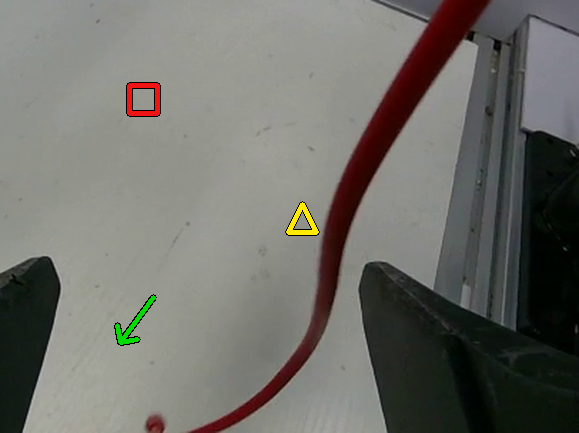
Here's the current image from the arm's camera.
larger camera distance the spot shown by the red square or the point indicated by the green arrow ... spot shown by the red square
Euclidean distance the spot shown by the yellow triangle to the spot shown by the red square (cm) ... 14.2
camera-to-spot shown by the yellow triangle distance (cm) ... 36.4
